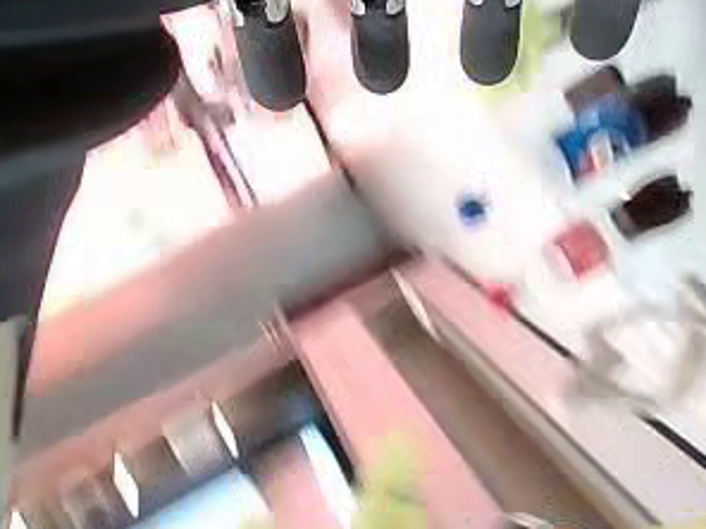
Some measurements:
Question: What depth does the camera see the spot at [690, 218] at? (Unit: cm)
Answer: 74.2

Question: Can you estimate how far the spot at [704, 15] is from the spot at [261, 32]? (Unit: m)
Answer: 0.535

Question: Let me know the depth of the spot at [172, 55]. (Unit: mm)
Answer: 72

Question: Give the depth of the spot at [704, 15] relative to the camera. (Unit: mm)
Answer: 589

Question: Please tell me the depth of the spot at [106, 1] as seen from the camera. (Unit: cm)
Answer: 5.8

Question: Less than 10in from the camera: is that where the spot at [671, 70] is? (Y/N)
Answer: N

